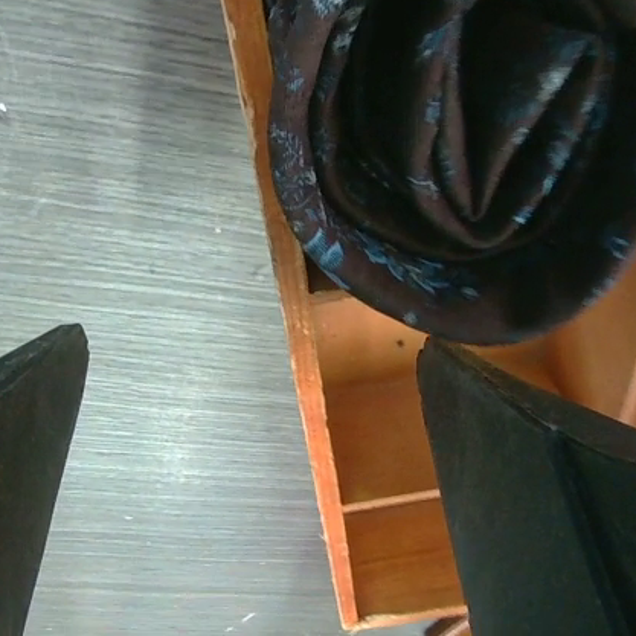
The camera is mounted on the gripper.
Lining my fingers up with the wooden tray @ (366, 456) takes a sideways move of 4 cm to the right.
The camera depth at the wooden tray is 19 cm.
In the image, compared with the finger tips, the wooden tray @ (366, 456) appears lower.
